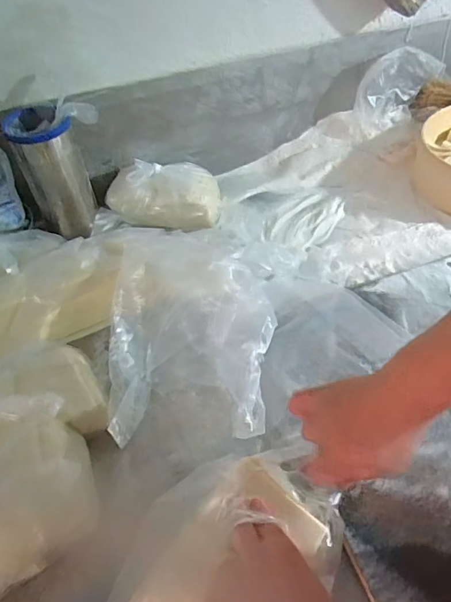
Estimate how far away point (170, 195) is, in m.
0.677
